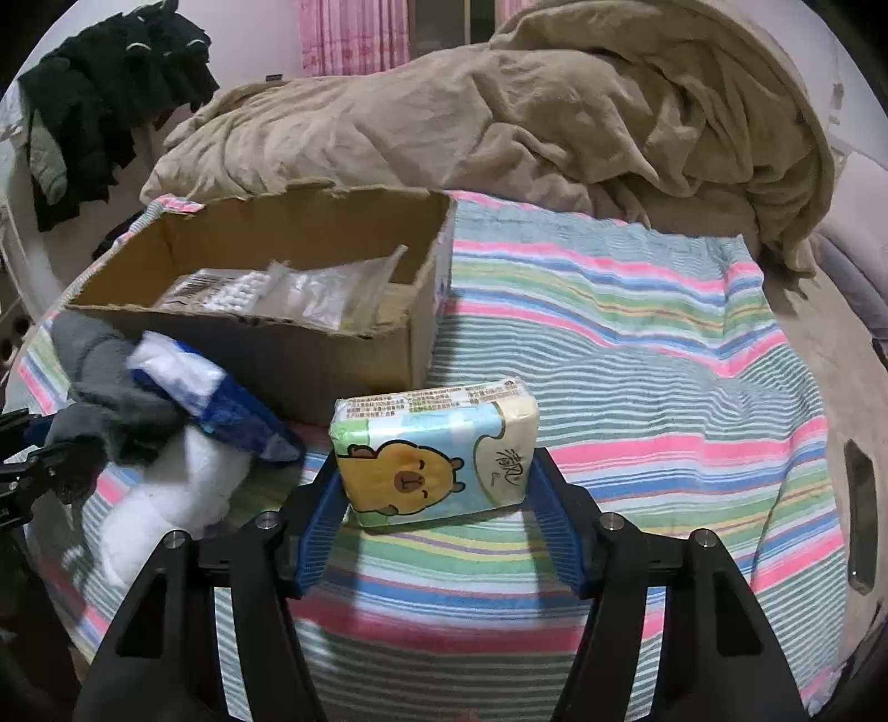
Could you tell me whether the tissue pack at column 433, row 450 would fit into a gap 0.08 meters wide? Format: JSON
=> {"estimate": true}
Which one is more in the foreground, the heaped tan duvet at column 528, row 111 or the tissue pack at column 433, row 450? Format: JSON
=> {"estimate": "tissue pack"}
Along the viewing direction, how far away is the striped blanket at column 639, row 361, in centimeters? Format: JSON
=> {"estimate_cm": 17.8}
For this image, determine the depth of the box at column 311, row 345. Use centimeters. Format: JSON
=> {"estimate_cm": 10.6}
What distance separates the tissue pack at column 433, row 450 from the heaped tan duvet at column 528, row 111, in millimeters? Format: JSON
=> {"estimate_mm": 354}
